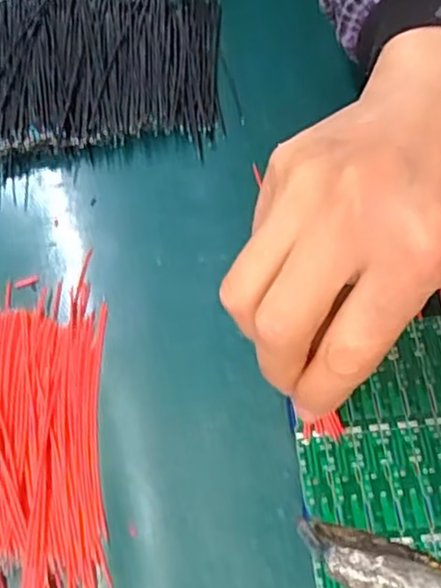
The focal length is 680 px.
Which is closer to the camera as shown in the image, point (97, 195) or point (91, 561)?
point (91, 561)

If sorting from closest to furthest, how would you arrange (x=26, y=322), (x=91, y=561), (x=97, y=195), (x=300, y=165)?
(x=300, y=165), (x=91, y=561), (x=26, y=322), (x=97, y=195)

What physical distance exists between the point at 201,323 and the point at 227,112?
116 millimetres

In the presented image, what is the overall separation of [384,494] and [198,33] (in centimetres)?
24.8

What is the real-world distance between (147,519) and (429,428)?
0.373ft

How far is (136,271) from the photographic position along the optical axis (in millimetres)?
311

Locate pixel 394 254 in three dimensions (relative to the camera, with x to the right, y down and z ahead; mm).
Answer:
(52, -12, 204)

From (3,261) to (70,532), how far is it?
0.412 feet

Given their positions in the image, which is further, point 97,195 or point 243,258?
point 97,195

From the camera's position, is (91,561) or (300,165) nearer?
(300,165)

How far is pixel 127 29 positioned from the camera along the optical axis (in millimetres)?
354

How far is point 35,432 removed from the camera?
0.907ft

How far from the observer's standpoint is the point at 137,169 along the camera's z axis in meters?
0.33

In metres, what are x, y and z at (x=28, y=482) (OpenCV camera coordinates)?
(-0.074, 0.072, 0.268)

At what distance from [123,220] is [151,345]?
64 mm

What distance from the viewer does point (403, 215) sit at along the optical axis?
0.20 m

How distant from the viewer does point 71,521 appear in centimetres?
26.6

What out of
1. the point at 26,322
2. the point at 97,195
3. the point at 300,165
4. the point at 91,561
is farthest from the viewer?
the point at 97,195

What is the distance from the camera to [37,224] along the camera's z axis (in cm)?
32.5

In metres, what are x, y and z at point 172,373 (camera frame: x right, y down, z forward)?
(-0.020, 0.032, 0.289)

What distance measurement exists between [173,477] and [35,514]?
5.3cm

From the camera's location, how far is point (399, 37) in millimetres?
253

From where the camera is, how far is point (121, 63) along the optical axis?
343 millimetres
